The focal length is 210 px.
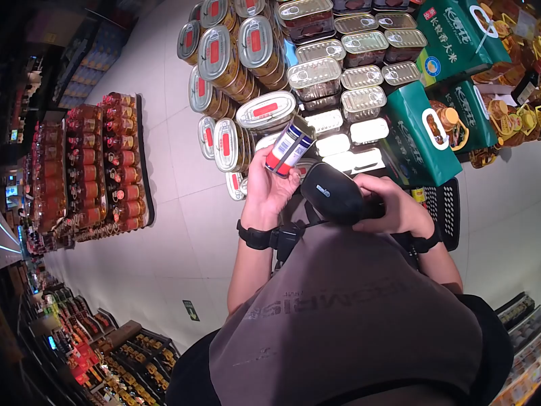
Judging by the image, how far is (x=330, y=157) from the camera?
57.8 cm

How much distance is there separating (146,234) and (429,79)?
8.238 ft

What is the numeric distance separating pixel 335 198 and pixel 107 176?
211.9 centimetres

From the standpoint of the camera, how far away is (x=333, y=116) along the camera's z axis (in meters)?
0.474

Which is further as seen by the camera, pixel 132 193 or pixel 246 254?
pixel 132 193

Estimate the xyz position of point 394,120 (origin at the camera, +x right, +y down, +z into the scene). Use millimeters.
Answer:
(302, -203, 413)

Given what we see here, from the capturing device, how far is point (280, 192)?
1.213 feet

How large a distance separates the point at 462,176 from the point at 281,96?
1507 mm

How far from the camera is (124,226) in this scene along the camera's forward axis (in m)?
1.629

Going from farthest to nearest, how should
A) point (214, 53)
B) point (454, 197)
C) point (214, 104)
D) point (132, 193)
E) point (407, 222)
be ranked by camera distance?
point (132, 193) → point (454, 197) → point (214, 104) → point (214, 53) → point (407, 222)

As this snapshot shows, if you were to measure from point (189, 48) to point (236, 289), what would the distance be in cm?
57.0

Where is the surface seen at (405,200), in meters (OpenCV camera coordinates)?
(0.201, -0.003, 0.262)

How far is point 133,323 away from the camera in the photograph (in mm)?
2261

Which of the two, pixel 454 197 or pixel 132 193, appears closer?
pixel 454 197

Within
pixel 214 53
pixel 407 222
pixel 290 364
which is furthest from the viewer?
pixel 214 53

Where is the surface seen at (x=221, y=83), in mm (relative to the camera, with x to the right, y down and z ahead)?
(-95, -225, 337)

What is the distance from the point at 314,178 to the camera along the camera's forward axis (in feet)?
0.952

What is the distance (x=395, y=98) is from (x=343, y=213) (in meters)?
0.325

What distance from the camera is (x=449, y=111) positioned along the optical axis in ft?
0.982

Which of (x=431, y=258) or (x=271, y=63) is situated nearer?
(x=431, y=258)

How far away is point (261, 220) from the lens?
0.346m

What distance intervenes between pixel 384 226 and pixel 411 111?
0.298 metres

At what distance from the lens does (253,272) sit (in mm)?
359
